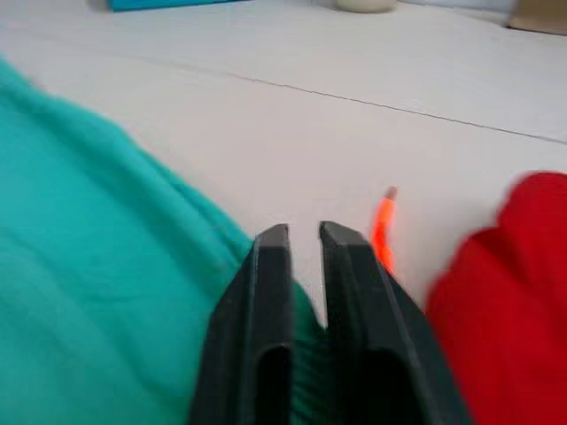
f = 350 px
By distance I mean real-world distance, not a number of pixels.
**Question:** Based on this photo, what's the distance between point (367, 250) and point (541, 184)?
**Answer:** Approximately 0.112 m

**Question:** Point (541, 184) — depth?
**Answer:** Approximately 0.142 m

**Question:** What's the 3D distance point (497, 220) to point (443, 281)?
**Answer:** Approximately 0.034 m

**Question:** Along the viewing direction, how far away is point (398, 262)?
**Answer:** Approximately 0.139 m

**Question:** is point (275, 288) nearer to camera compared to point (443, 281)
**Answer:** Yes

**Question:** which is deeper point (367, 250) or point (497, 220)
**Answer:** Point (497, 220)

